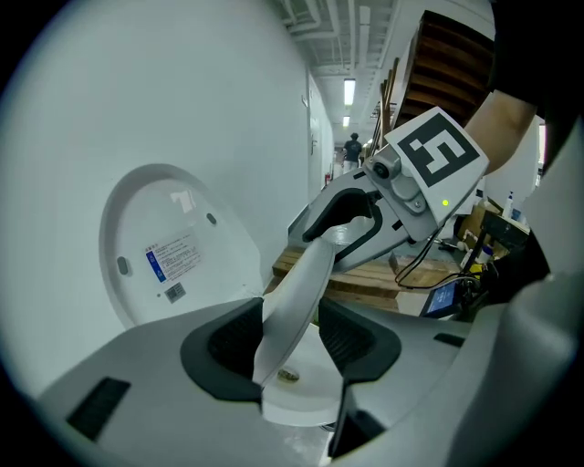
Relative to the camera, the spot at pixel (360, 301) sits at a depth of 89.8 cm.
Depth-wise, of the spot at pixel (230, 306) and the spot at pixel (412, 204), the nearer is the spot at pixel (230, 306).
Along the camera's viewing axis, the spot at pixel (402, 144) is 9.3 cm out.
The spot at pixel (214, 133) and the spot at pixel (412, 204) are 64.0 cm apart.
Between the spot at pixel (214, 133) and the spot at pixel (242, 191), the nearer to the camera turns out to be the spot at pixel (214, 133).
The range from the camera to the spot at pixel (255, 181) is 75.2 cm.
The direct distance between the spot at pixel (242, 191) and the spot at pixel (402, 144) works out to 67.9 cm.
